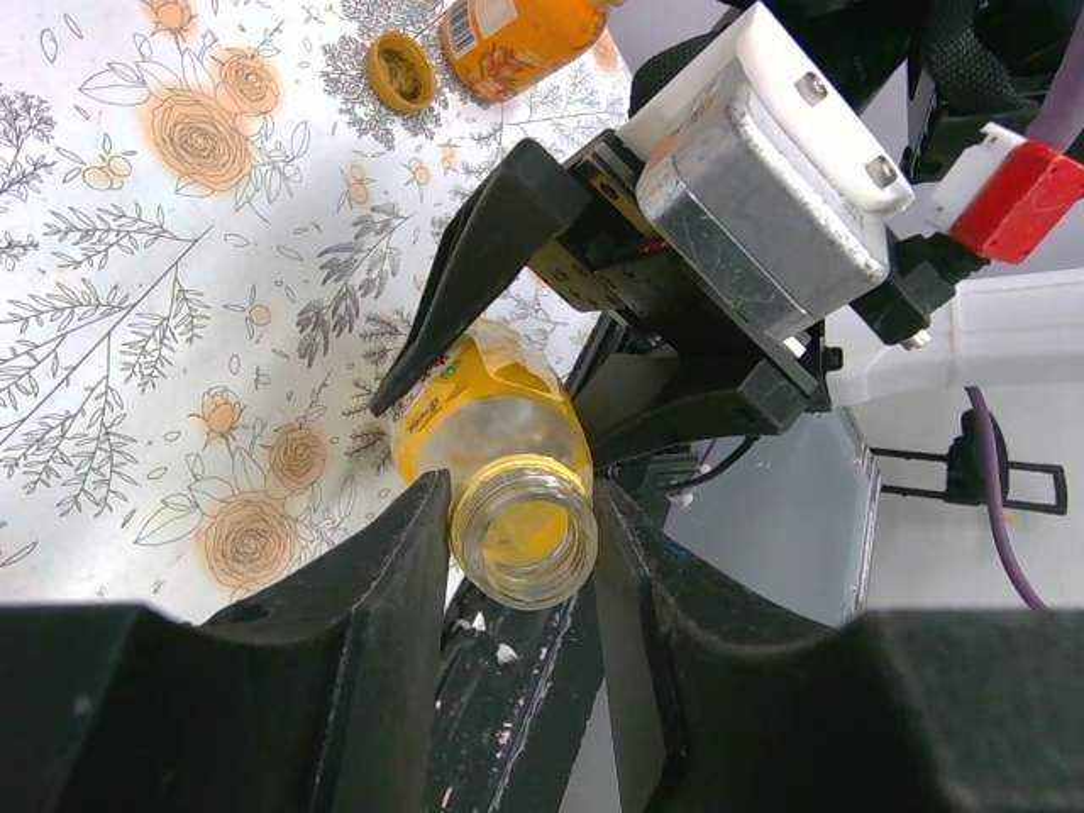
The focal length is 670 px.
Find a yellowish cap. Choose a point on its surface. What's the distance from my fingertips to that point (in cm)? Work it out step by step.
Where the fingertips would meet: pixel (522, 493), depth ~ 14.9 cm
Yellowish cap: pixel (402, 71), depth ~ 36.8 cm
Forward = object depth - fingertip depth = 36.8 - 14.9 = 21.9 cm
Right of the fingertips ~ -6.9 cm
Down from the fingertips ~ -20.8 cm
Straight-line distance = sqrt(forward**2 + right**2 + down**2) = sqrt(21.9**2 + (-6.9)**2 + (-20.8)**2) = 31.0 cm
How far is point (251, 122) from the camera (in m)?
0.299
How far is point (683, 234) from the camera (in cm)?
11.7
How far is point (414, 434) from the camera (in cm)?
18.8
